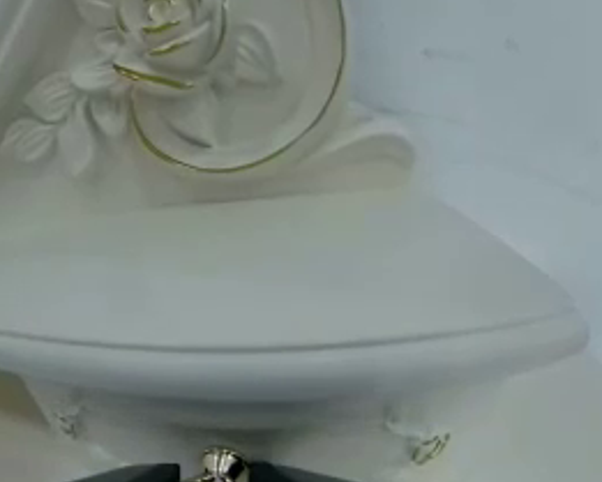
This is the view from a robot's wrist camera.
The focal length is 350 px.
The point at (527, 174) sits 21.3cm from the camera.
The distance from the camera to the point at (395, 174) is 19.7cm.
When the point at (153, 8) and the point at (356, 381) are compared by distance to the camera, the closer is the point at (356, 381).
Straight-line distance, the point at (372, 178) to the point at (527, 174): 10.4cm.
